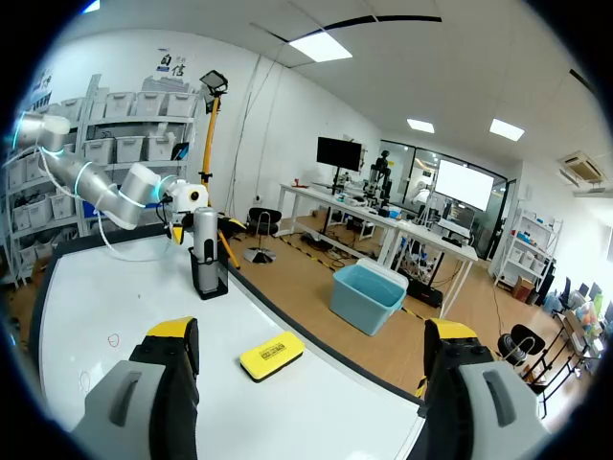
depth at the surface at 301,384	25.6 cm
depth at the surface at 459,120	257.1 cm
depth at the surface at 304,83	280.0 cm
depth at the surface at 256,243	246.0 cm
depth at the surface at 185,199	38.7 cm
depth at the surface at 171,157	149.0 cm
